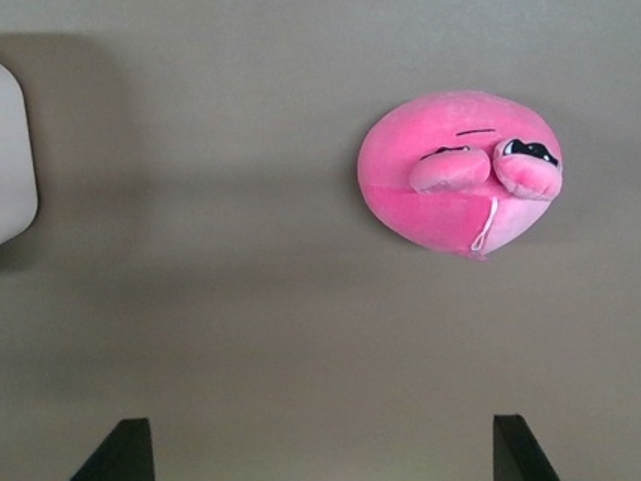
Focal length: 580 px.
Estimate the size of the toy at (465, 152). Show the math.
Physical span ≈ 14.9 cm
Endpoints: (433, 250), (485, 93)
Span in the image = √((485 − 433)² + (250 − 93)²) = 165 px
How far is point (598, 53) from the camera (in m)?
0.58
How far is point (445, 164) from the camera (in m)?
0.43
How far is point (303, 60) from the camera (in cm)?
60.0
